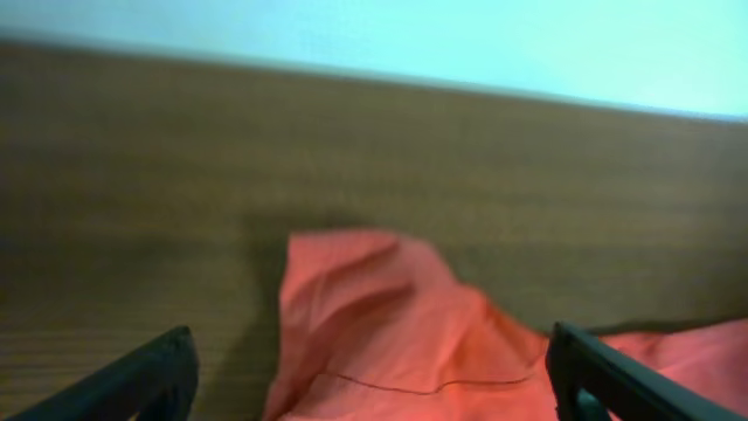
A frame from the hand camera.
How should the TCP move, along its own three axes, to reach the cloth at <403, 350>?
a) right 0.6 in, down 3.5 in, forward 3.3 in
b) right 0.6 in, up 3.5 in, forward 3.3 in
a
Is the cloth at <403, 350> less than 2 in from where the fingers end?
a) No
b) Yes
a
